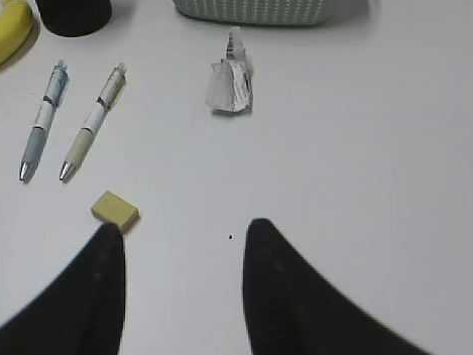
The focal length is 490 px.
Q1. Is the eraser more or less of a hazard to an arm working on the right side of the view than to one on the left?
A1. less

Q2. Going to the eraser and then back again, does the gripper move rightward first, in the camera's view?
A2. no

